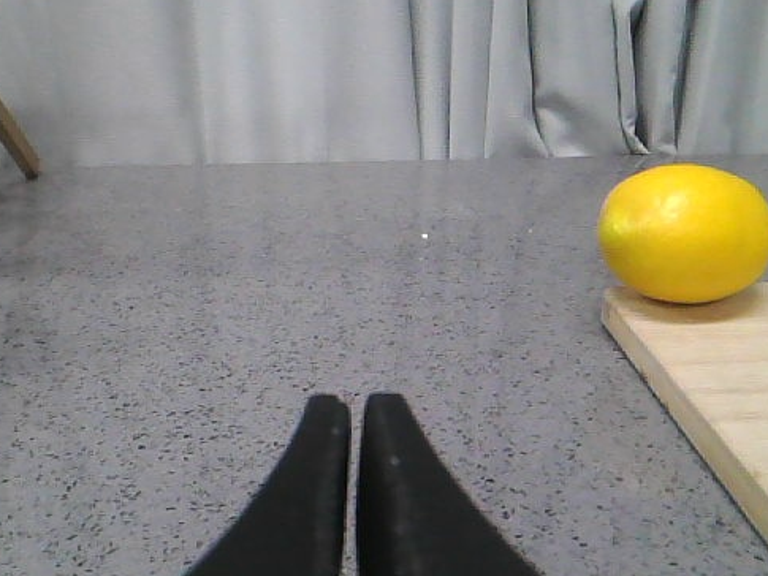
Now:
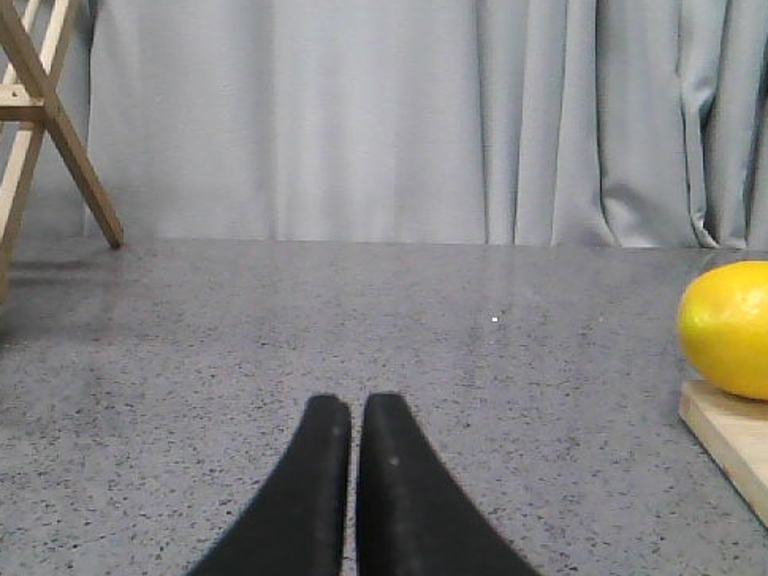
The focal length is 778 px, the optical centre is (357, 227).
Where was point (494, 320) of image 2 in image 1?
[424, 236]
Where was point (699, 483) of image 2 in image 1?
[617, 388]
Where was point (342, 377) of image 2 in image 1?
[267, 302]
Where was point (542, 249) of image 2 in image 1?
[475, 162]
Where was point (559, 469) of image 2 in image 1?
[481, 382]
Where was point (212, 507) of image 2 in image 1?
[125, 442]
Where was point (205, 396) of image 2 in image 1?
[121, 328]
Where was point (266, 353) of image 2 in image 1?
[188, 281]
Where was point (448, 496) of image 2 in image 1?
on the gripper
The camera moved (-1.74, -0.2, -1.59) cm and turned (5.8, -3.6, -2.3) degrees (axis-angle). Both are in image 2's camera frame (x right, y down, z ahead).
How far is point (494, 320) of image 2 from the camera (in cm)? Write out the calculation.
Same point in image 1: (424, 236)
Lens distortion: small
With the camera's turn undone = (424, 236) rotated by (-5.8, 3.6, 2.3) degrees = (472, 319)
Shift in x = 472 − 494 = -22 px
Pixels from centre = 472 − 357 = 115 px
Depth = (focal length × move right − pixels from centre × move ahead) / shift = (778 × (-1.74) − 115 × (-1.59)) / (-22) = (-1353.72 − (-182.85)) / (-22) = -1170.87 / (-22) = 53.2 cm
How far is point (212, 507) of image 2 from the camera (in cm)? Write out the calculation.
Same point in image 1: (125, 442)
Lens distortion: small
With the camera's turn undone = (125, 442) rotated by (-5.8, 3.6, 2.3) degrees = (161, 516)
Shift in x = 161 − 212 = -51 px
Pixels from centre = 161 − 357 = -196 px
Depth = (focal length × move right − pixels from centre × move ahead) / shift = (778 × (-1.74) − (-196) × (-1.59)) / (-51) = (-1353.72 − 311.64) / (-51) = -1665.36 / (-51) = 32.7 cm
